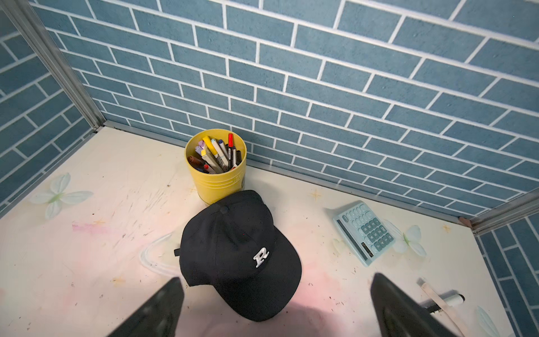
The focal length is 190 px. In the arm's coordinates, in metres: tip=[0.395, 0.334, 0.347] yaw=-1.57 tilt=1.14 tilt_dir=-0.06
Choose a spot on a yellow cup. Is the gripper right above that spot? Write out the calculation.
Yellow cup: pixel (216, 186)
Going straight down, the gripper lands at: (249, 323)
Offset right in the image ≈ -0.085 m
Offset up in the image ≈ 0.197 m
Image right, in the arm's axes = (cos(yaw), sin(yaw)) = (cos(-1.57), sin(-1.57)) = (0.001, -1.000)
Image up, in the arm's axes = (-sin(yaw), cos(yaw)) = (1.000, 0.001)
Move = offset right * image right + offset up * image up = -0.085 * (0.001, -1.000) + 0.197 * (1.000, 0.001) = (0.197, 0.085) m
Goal = tip + move = (0.395, 0.334) + (0.197, 0.085) = (0.592, 0.419) m
Length of the move = sqrt(0.197^2 + 0.085^2) = 0.215 m
Lined up (within 0.02 m)? 0.215 >= 0.02, so no
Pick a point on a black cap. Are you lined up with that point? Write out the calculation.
Black cap: pixel (236, 254)
Going straight down, the gripper lands at: (249, 323)
Offset right in the image ≈ -0.032 m
Offset up in the image ≈ 0.087 m
Image right, in the arm's axes = (cos(yaw), sin(yaw)) = (cos(-1.57), sin(-1.57)) = (0.001, -1.000)
Image up, in the arm's axes = (-sin(yaw), cos(yaw)) = (1.000, 0.001)
Move = offset right * image right + offset up * image up = -0.032 * (0.001, -1.000) + 0.087 * (1.000, 0.001) = (0.087, 0.032) m
Goal = tip + move = (0.395, 0.334) + (0.087, 0.032) = (0.482, 0.366) m
Length of the move = sqrt(0.087^2 + 0.032^2) = 0.093 m
Lined up (within 0.02 m)? 0.093 >= 0.02, so no
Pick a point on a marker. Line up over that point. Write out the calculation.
Marker: pixel (208, 158)
Going straight down, the gripper lands at: (249, 323)
Offset right in the image ≈ -0.107 m
Offset up in the image ≈ 0.245 m
Image right, in the arm's axes = (cos(yaw), sin(yaw)) = (cos(-1.57), sin(-1.57)) = (0.001, -1.000)
Image up, in the arm's axes = (-sin(yaw), cos(yaw)) = (1.000, 0.001)
Move = offset right * image right + offset up * image up = -0.107 * (0.001, -1.000) + 0.245 * (1.000, 0.001) = (0.245, 0.107) m
Goal = tip + move = (0.395, 0.334) + (0.245, 0.107) = (0.640, 0.441) m
Length of the move = sqrt(0.245^2 + 0.107^2) = 0.267 m
Lined up already (within 0.02 m)? 0.267 >= 0.02, so no
